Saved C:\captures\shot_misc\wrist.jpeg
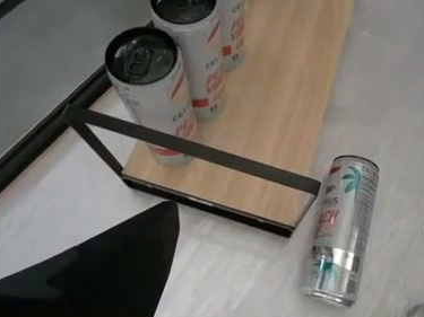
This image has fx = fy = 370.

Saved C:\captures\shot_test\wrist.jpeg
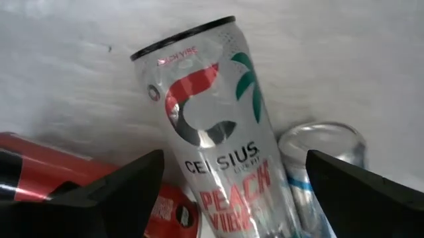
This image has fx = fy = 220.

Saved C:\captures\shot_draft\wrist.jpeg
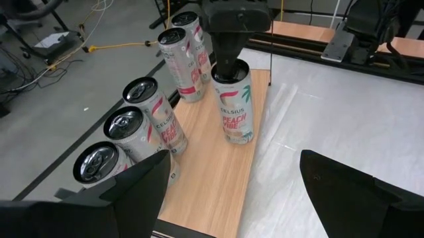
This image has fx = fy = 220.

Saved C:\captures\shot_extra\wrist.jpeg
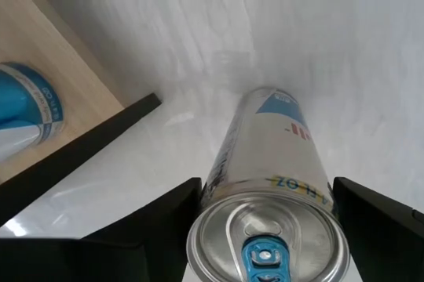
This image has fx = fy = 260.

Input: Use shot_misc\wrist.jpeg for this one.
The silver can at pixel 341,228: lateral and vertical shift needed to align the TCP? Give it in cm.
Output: right: 6.6 cm; down: 14.8 cm
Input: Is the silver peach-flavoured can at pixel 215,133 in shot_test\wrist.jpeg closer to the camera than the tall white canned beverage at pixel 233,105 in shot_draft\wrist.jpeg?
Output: yes
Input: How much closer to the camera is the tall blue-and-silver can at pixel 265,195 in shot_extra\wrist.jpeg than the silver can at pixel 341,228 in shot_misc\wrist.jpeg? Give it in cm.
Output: 30.3 cm
